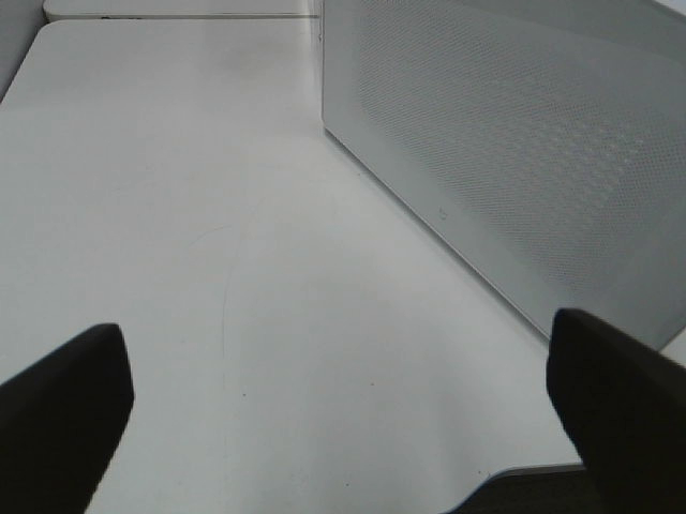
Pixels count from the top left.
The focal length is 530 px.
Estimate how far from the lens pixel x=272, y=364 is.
39 cm

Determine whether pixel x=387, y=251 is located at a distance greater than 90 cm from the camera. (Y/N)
N

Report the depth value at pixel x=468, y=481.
34 cm

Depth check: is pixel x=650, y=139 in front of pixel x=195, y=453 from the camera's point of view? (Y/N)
Y

